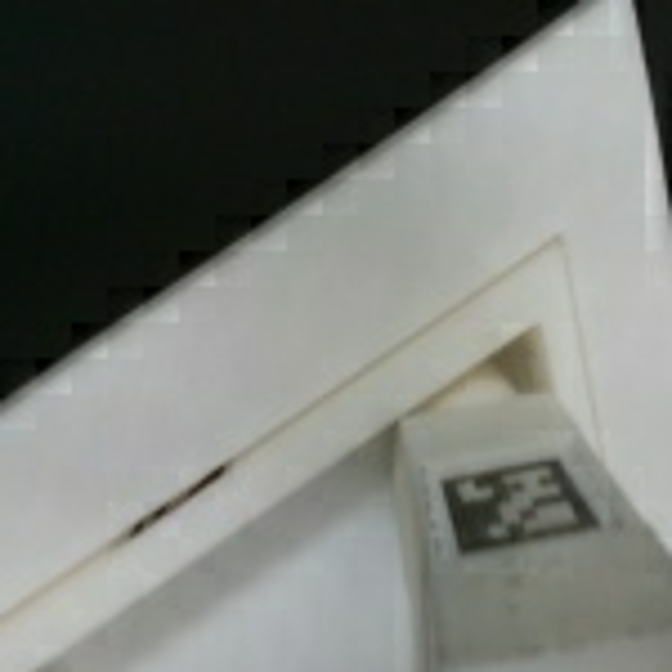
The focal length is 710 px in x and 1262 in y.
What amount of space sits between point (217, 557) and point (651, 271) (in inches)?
4.02

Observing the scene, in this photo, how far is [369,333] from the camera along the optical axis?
0.135 m

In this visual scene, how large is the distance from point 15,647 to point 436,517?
88 mm

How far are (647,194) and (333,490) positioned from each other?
7.8 cm

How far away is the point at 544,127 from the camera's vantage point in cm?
13.1

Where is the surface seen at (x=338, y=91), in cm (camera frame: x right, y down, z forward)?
(0.1, -3.0, 15.8)

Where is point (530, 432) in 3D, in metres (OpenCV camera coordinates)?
(0.035, 0.010, 0.124)

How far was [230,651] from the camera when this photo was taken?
0.170 metres

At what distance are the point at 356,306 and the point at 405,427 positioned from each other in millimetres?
16

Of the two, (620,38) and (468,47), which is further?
(468,47)

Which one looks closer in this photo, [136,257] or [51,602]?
[51,602]

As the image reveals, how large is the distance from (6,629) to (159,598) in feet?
0.113

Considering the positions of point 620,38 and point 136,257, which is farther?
point 136,257

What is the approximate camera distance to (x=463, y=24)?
156 mm

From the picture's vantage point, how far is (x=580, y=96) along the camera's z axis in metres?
0.130

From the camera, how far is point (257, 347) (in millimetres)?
136

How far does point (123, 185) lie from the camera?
0.161 metres

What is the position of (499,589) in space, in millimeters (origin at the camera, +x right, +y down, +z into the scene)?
(20, 18, 86)

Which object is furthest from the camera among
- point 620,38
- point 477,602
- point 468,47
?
point 468,47

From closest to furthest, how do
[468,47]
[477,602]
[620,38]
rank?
[477,602], [620,38], [468,47]

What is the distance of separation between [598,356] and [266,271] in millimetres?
65

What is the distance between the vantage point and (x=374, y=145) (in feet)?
0.522

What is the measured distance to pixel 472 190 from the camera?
0.433ft
